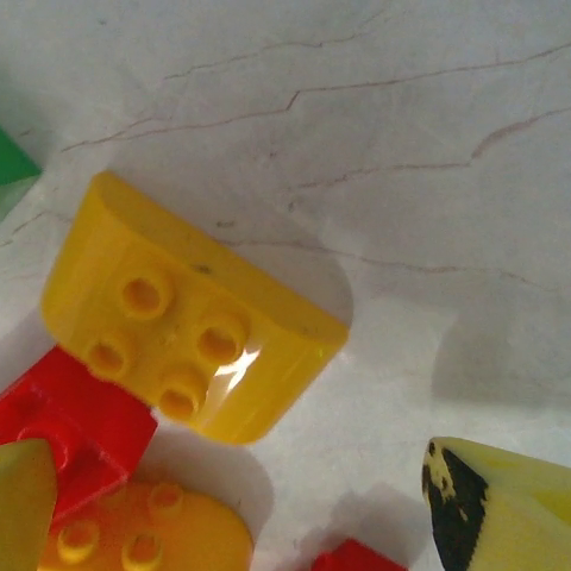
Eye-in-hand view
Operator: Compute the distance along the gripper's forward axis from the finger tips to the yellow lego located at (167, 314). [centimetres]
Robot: 1 centimetre
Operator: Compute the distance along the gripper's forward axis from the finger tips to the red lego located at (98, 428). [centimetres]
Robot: 1 centimetre
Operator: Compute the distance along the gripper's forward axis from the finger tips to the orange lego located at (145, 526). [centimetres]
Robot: 1 centimetre
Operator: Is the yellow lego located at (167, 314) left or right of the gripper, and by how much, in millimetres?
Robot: left 14 millimetres
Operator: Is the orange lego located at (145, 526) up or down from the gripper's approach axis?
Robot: down
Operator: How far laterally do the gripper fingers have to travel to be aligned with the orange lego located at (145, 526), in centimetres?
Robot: left 2 centimetres
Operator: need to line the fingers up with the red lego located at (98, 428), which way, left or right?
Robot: left
